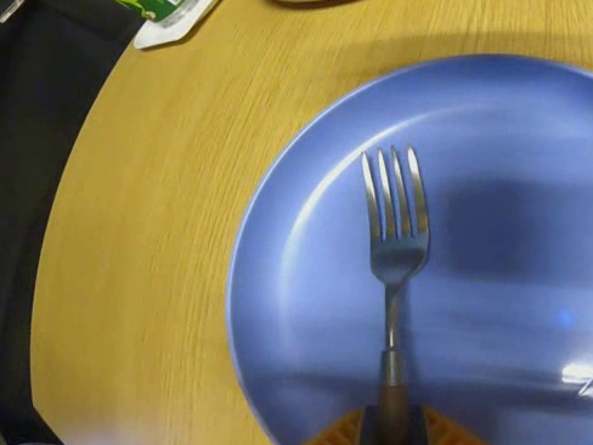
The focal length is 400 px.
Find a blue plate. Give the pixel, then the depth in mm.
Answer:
[585,208], 118 mm

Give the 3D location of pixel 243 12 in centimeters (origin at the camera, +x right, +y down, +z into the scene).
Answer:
(-5.8, -20.5, 29.8)

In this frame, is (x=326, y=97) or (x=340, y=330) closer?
(x=340, y=330)

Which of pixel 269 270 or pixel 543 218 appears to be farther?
pixel 269 270

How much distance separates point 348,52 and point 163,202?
0.541ft

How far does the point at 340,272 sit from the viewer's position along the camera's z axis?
0.164 metres

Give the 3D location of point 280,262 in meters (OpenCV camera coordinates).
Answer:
(-0.007, 0.019, 0.174)

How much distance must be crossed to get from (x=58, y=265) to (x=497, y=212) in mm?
418

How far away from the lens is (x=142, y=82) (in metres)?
0.361

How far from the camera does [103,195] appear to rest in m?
0.338

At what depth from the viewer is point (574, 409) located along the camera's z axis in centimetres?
9.9

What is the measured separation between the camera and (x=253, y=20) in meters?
0.284

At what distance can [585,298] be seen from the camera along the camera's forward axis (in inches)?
4.35

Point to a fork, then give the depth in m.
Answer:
[396,232], 0.154 m

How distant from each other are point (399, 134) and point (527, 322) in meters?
0.103

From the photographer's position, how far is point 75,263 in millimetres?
347

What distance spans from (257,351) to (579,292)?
0.430 feet

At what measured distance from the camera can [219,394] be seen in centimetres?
20.3

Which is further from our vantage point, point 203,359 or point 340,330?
point 203,359
